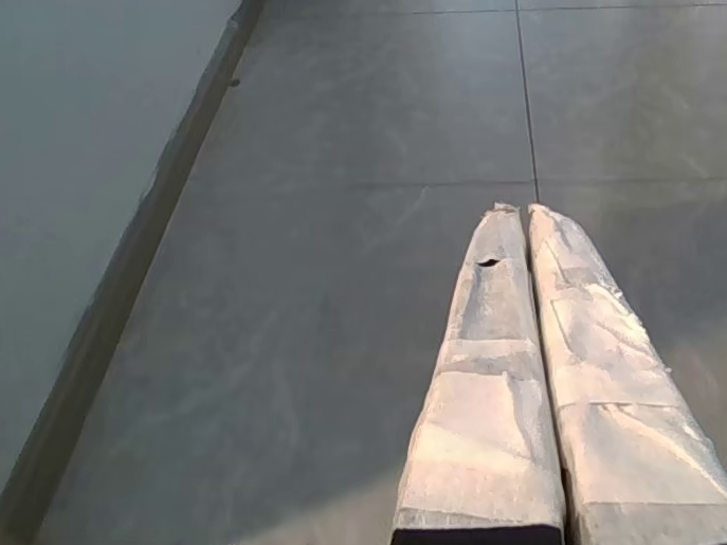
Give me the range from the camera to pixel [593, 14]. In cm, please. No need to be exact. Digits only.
149
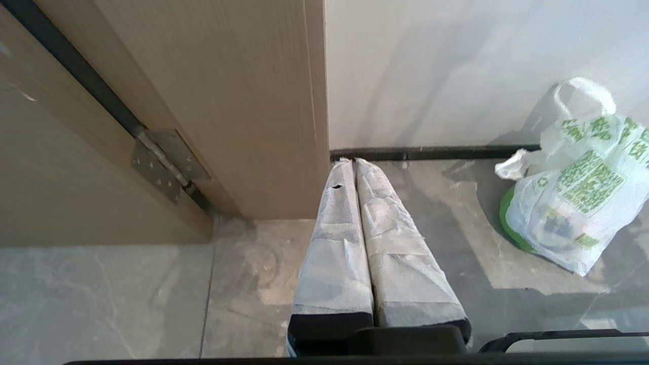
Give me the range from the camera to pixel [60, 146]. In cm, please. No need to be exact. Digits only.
37
